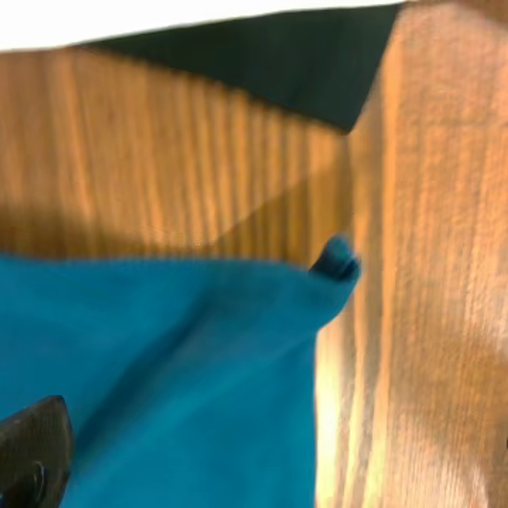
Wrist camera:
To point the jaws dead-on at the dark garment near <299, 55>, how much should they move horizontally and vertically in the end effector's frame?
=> left 0.1cm and up 6.7cm
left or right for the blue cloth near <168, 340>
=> left
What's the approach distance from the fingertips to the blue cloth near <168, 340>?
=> about 11.5cm
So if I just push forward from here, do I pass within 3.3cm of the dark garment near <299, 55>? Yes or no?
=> no
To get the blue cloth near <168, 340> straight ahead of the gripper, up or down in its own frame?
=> down
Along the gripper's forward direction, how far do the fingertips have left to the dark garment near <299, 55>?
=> about 13.0cm
